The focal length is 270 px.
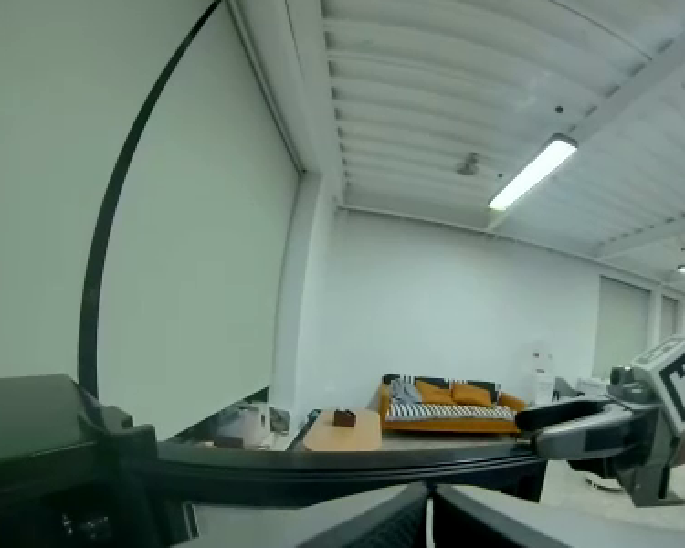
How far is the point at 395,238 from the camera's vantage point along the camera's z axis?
3.767m

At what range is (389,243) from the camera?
375.8 cm

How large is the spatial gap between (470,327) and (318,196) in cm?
248.4

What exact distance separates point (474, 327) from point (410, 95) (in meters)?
2.814

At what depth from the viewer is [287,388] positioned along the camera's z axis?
2451 millimetres

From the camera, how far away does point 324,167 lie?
2.806 metres

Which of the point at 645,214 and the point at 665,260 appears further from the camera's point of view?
the point at 665,260

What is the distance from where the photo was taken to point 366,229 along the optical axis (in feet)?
12.570

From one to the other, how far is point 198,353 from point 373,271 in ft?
8.500

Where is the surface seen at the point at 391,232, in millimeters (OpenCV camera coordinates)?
(644, -566, 3790)

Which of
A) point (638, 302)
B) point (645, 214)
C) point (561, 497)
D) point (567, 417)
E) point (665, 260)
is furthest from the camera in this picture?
point (638, 302)

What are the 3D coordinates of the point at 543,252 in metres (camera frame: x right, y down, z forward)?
(2.966, -0.482, 3.545)

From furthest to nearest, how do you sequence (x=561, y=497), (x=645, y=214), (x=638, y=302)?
(x=638, y=302) → (x=645, y=214) → (x=561, y=497)

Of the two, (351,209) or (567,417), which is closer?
(567,417)

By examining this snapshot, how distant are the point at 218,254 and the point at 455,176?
2.501 meters

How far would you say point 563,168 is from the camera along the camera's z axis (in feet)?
7.150

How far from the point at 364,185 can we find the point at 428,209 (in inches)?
35.01

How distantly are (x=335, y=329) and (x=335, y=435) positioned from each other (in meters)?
1.931

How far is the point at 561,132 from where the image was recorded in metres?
1.787

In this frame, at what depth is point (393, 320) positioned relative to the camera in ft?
11.568

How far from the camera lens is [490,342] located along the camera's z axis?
3.326 m

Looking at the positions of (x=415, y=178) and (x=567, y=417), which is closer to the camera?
(x=567, y=417)

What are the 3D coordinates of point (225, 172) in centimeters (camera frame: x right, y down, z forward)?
(-65.3, -57.0, 159.6)
